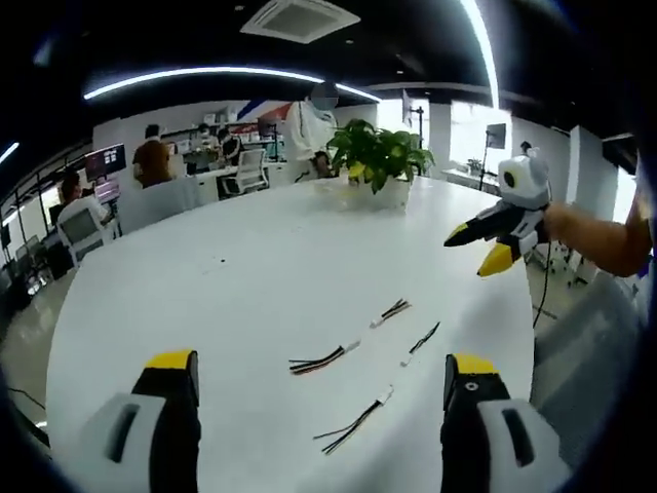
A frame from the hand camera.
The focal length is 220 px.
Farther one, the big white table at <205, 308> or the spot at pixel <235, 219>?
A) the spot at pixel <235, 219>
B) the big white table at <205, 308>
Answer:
A) the spot at pixel <235, 219>
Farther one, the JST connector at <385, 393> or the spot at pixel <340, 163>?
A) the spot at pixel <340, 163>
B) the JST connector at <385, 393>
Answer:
A) the spot at pixel <340, 163>
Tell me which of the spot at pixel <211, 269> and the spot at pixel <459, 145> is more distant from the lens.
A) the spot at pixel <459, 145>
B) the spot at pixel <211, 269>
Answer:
A) the spot at pixel <459, 145>
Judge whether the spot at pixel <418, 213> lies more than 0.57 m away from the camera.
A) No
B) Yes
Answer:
B) Yes
